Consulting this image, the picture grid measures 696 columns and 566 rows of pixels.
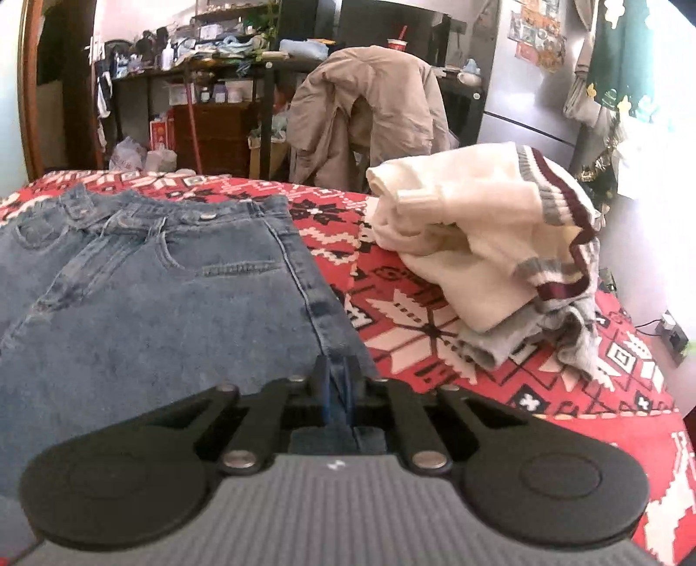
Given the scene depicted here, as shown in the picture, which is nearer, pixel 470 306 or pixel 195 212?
pixel 470 306

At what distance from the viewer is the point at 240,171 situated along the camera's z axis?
64.31 inches

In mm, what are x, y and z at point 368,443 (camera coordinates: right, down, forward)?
(14, 65, 122)

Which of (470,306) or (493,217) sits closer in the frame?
(493,217)

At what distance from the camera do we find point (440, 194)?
0.173 metres

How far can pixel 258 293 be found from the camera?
210 mm

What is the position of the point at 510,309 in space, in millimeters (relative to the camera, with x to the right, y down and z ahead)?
(108, 15, 177)

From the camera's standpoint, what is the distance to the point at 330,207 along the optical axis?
1.207ft

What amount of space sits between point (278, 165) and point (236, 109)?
1.258 ft

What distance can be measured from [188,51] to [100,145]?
2.671ft

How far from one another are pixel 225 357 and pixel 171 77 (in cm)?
197.6

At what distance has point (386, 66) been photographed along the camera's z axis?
756 millimetres

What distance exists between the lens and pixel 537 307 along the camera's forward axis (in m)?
0.192

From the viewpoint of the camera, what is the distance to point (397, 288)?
24.9 cm

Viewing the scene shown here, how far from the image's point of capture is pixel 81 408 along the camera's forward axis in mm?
120

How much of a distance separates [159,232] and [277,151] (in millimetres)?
1439

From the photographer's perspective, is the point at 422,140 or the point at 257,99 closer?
the point at 422,140
